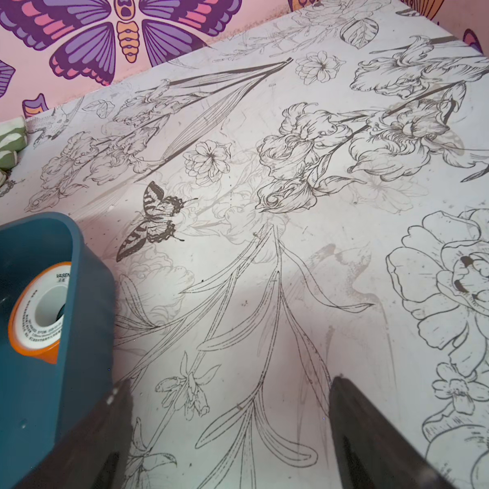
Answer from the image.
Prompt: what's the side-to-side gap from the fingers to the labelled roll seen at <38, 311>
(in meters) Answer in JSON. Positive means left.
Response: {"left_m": 0.155}

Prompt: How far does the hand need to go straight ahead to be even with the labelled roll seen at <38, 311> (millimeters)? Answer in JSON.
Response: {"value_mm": 108}

